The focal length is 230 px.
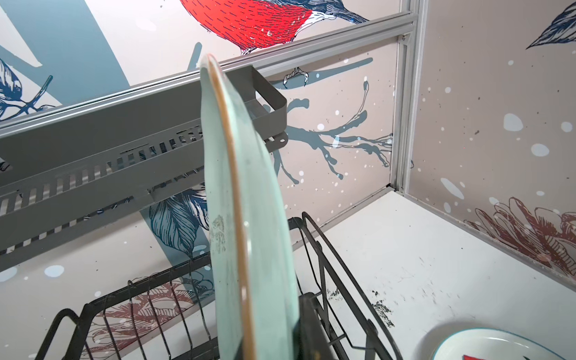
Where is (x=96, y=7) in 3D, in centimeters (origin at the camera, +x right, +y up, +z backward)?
(-25.3, 21.3, -29.5)

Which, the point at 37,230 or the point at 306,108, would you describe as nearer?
the point at 37,230

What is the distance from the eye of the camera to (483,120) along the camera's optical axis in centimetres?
48.9

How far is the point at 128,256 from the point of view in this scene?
0.439 meters

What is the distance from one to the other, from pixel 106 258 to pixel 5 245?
0.238 metres

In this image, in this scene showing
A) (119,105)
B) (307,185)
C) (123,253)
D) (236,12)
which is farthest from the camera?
(307,185)

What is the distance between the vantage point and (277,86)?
46.0cm

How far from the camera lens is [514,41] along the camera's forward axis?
1.307 feet

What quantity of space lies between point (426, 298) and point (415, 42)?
507mm

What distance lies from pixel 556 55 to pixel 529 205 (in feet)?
0.867

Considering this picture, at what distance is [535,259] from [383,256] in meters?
0.315

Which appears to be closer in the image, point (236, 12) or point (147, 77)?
point (147, 77)

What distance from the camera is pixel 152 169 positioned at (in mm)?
242

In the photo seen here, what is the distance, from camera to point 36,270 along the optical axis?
370 mm

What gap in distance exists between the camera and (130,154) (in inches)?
12.61

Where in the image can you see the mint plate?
(238, 189)

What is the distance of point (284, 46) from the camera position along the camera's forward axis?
15.47 inches

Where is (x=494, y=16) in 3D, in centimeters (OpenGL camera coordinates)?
(35.7, 26.5, -40.8)
